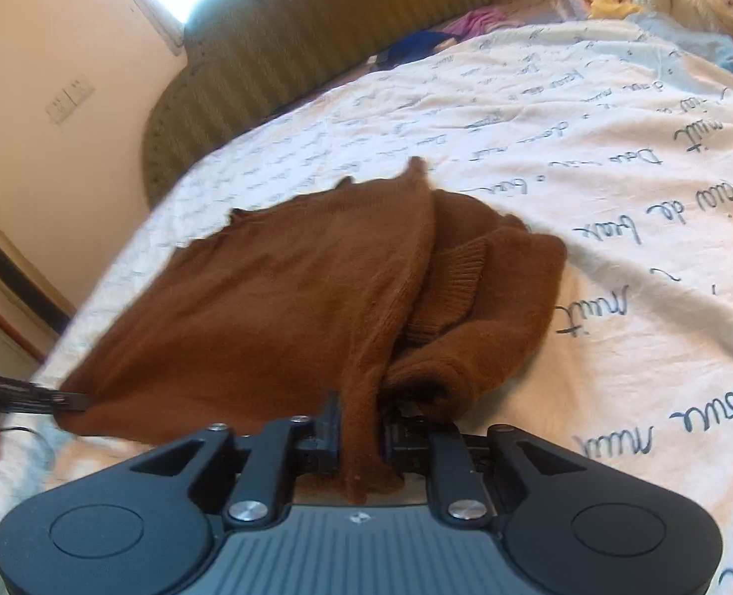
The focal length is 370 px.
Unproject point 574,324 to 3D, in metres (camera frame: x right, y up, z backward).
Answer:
(0.095, -0.012, -0.151)

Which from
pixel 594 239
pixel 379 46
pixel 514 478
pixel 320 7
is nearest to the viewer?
pixel 514 478

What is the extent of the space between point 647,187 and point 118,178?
128.3 cm

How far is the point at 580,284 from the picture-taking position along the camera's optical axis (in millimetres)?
163

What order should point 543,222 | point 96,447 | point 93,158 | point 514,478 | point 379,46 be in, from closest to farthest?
point 514,478 < point 543,222 < point 96,447 < point 93,158 < point 379,46

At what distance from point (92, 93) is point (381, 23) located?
1.067 meters

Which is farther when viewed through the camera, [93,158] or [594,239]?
[93,158]

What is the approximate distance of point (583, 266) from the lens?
0.168m

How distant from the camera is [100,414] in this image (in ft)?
0.795

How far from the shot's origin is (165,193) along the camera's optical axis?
3.428ft

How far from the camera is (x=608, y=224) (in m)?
0.178

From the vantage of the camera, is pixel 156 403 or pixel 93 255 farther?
pixel 93 255

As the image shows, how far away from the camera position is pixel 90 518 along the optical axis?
0.043 metres

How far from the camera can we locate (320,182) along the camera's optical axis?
0.413 metres

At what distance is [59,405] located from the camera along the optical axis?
0.269 metres

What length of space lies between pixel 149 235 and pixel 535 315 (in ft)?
2.230

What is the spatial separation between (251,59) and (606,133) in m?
1.169

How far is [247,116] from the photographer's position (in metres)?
1.082

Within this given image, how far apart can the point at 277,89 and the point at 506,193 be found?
1.132m

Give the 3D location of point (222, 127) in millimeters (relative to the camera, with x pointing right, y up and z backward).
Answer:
(-464, 558, -1058)

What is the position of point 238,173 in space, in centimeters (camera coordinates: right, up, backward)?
(-21.5, 21.4, -58.3)

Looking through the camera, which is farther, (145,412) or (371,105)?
(371,105)

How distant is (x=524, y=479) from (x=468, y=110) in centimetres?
39.7
